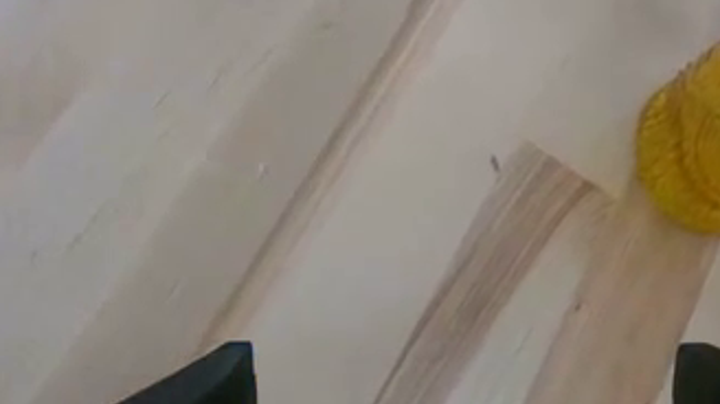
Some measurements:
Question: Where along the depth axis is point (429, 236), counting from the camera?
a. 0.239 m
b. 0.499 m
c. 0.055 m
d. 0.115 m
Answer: a

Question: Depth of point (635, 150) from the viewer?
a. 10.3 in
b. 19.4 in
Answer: a

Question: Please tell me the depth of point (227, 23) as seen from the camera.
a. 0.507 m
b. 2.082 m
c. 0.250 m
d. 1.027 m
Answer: c

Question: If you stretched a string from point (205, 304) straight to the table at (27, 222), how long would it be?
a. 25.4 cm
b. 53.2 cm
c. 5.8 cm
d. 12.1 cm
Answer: c

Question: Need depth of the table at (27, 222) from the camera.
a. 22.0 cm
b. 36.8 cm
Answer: a

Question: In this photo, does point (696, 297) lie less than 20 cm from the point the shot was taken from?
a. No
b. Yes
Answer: a

